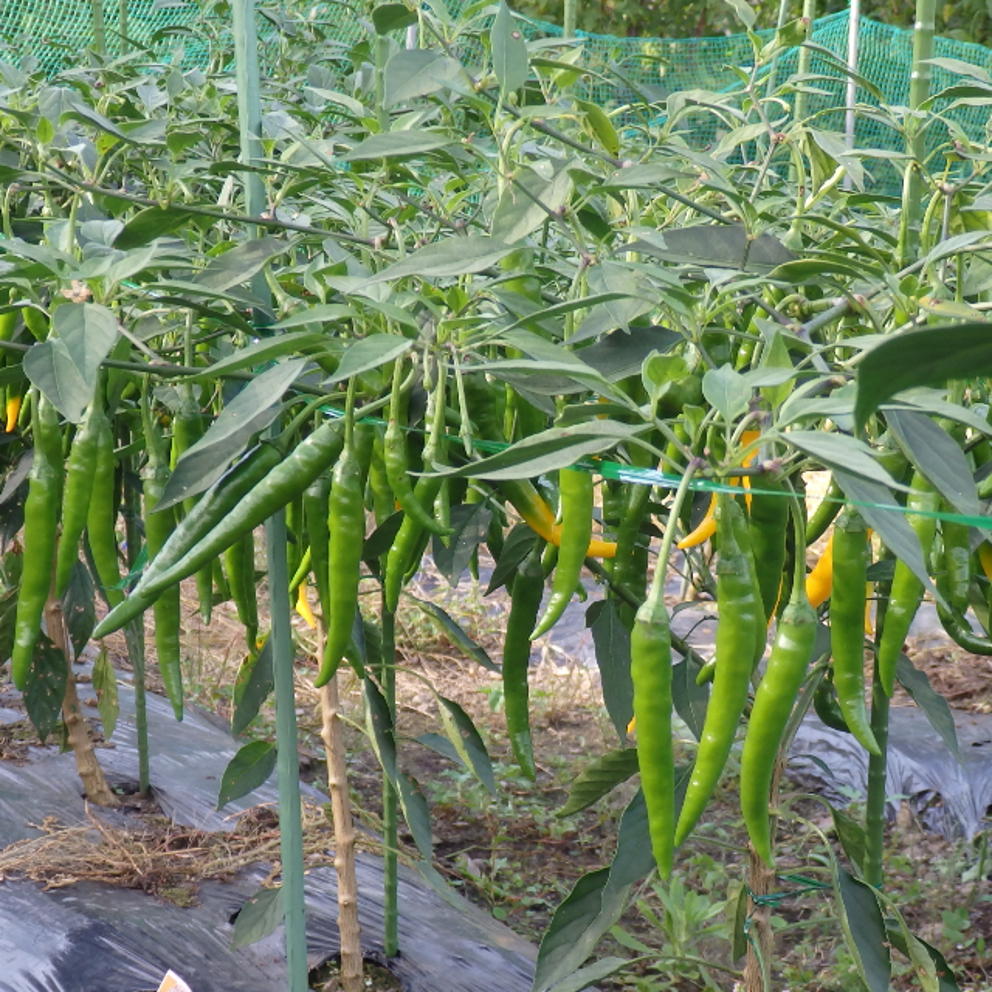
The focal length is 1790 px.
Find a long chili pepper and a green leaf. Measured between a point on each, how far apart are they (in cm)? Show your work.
Long chili pepper: at (656, 699), depth ≈ 68.4 cm
Green leaf: at (230, 433), depth ≈ 73.8 cm
Difference across the image ≈ 20.0 cm
Depth difference = 73.8 − 68.4 = 5.4 cm
Distance = √(difference across the image² + depth difference²) = √(20.0² + 5.4²) = 20.7 cm
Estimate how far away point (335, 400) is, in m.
0.830
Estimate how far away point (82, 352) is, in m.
0.726
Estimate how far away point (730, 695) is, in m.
0.689
